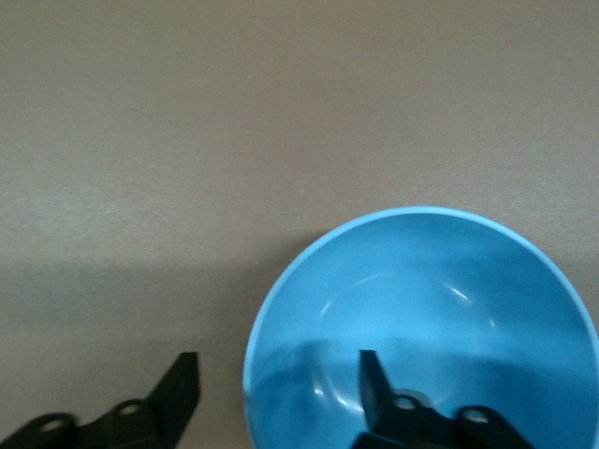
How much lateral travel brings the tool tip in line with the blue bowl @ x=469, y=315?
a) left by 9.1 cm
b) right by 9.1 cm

b) right by 9.1 cm

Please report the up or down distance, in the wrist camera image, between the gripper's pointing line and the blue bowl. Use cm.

Up by 1.9 cm.

